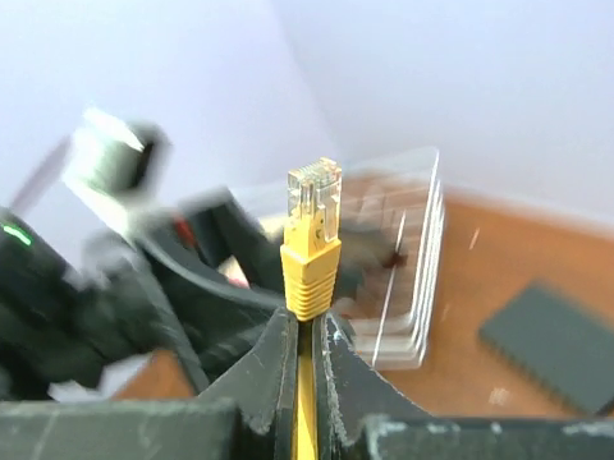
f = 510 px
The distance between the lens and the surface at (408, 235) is 0.810 meters.
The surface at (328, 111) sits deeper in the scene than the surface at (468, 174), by 0.175 meters.
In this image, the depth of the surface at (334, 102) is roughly 0.930 meters.
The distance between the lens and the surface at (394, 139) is 0.868 meters.
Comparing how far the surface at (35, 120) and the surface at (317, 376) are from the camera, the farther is the surface at (35, 120).
